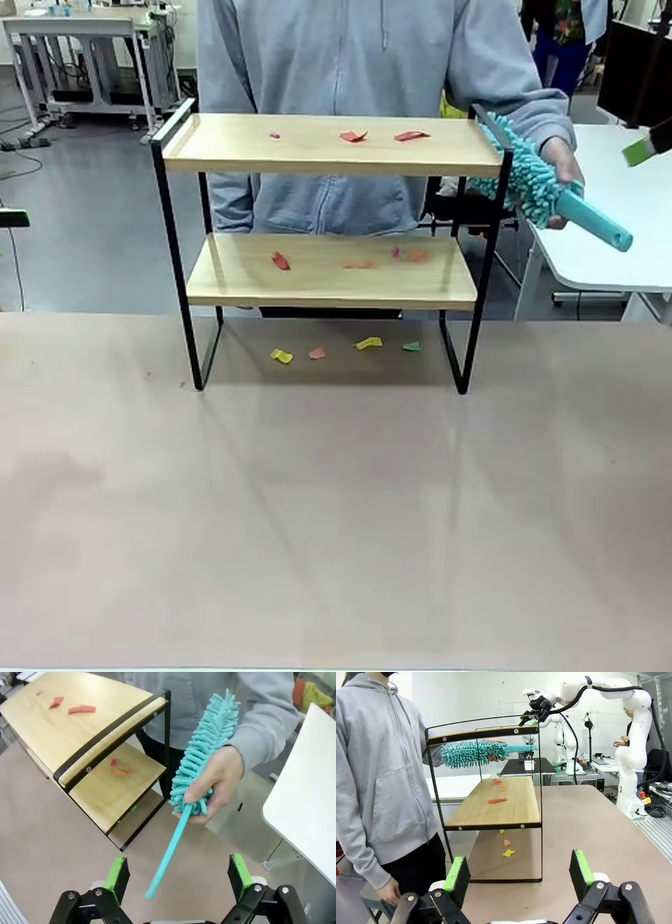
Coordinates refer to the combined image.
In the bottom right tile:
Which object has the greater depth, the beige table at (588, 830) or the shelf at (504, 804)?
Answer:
I think the beige table.
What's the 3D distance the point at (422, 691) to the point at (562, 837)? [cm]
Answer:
About 243.7 cm.
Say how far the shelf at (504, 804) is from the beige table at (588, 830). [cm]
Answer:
They're about 33.6 cm apart.
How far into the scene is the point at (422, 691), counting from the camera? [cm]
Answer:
202.5 cm.
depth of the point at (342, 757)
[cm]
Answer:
Estimated at 28.8 cm.
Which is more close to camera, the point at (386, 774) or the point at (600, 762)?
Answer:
The point at (386, 774) is the nearer one.
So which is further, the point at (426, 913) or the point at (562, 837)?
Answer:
the point at (562, 837)
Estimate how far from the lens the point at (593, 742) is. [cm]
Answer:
I'd estimate 336.1 cm.
